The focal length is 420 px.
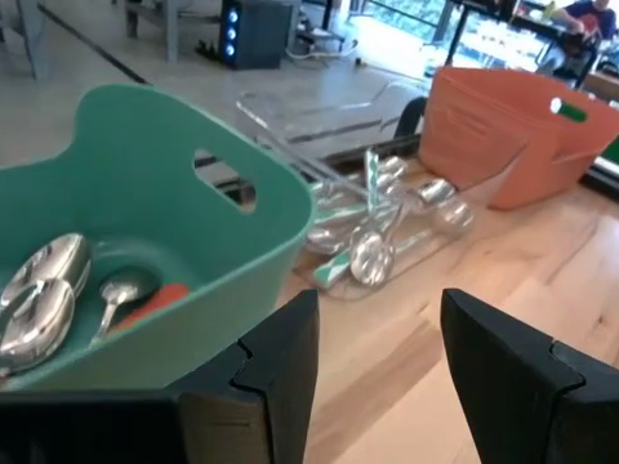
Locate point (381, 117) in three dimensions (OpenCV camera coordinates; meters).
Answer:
(0.542, -0.856, 3.114)

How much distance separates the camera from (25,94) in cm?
232.5

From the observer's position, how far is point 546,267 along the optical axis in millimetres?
412

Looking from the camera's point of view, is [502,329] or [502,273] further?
[502,273]

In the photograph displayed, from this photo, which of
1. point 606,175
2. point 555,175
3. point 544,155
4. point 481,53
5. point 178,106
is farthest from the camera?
point 481,53

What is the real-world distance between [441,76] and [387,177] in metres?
0.137

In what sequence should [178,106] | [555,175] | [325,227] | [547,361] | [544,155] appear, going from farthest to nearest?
[555,175], [544,155], [325,227], [178,106], [547,361]

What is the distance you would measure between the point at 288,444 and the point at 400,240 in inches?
13.27

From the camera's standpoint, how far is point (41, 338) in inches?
9.05

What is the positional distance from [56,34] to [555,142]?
3685 mm

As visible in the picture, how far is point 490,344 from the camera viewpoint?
75 mm

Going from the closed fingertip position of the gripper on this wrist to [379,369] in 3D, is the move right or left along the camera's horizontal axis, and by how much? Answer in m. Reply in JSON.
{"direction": "right", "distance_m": 0.028}

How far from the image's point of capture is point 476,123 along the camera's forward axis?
452 millimetres

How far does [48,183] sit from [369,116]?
9.826 feet

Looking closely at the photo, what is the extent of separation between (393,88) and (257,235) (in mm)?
3877

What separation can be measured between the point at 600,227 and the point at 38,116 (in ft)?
8.010

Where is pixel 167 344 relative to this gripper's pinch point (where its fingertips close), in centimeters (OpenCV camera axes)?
(-6.9, 1.9, 4.1)

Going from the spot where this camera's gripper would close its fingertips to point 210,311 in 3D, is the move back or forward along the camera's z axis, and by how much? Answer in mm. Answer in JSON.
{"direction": "forward", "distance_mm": 49}

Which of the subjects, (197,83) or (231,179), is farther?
(197,83)

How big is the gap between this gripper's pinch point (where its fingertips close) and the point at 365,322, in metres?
0.205

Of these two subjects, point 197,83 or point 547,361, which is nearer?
point 547,361

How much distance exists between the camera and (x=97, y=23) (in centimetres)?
356.1

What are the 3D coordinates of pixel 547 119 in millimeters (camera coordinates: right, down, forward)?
(378, -179, 633)

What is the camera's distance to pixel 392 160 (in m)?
0.501

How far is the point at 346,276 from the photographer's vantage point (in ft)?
1.099

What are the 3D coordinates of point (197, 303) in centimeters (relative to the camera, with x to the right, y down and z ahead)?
(-3.8, 2.5, 14.6)

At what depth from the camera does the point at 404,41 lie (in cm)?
472.3
